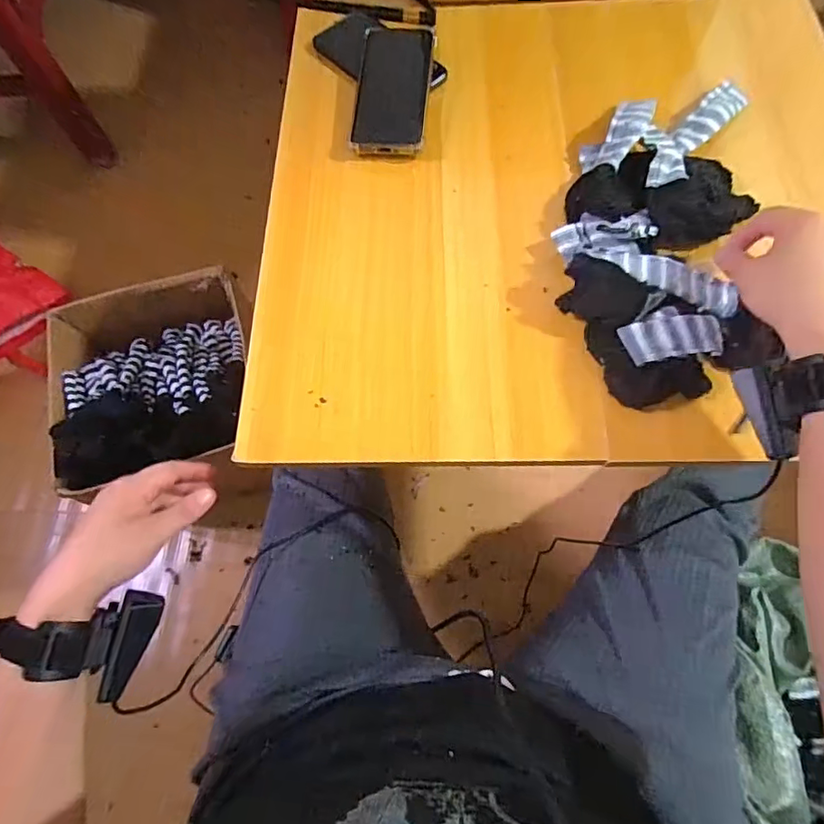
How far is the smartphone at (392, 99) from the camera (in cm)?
55.9
